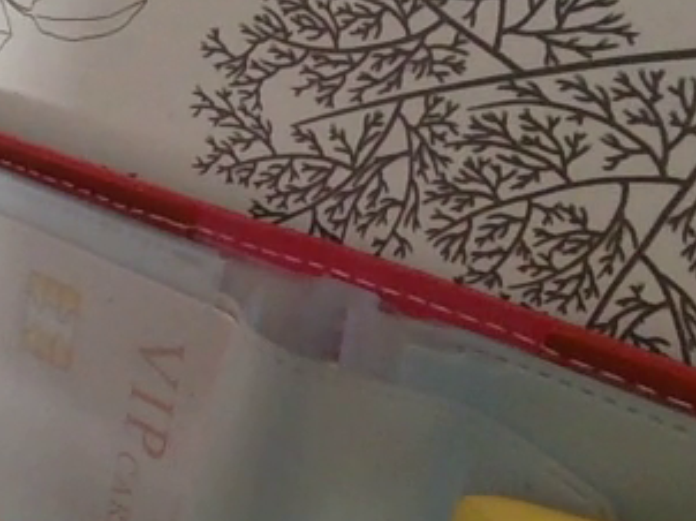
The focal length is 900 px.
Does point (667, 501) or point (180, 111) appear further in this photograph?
point (180, 111)

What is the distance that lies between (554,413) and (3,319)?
72 mm

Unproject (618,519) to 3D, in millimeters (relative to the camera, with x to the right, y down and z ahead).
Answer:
(25, 25, 92)

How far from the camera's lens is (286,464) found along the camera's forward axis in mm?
101

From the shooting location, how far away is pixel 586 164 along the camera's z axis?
3.56 inches

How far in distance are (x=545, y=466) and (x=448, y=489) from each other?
0.41 inches

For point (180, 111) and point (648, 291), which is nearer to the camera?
point (648, 291)

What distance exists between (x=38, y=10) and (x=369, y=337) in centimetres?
6.6

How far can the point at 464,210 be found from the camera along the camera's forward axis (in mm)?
97

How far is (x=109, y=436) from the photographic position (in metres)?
0.113

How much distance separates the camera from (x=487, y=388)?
0.094 metres

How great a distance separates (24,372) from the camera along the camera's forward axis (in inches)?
4.66

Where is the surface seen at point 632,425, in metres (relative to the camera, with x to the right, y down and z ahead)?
(0.026, 0.015, 0.089)

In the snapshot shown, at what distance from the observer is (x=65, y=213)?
11.2cm

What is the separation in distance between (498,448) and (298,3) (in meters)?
0.052

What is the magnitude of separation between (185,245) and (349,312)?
0.072 feet

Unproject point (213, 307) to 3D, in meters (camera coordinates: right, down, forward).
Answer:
(-0.016, 0.005, 0.103)

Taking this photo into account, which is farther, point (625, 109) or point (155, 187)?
point (155, 187)

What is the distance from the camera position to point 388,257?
0.102 metres

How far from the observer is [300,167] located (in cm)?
10.5

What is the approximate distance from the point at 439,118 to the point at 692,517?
1.75 inches
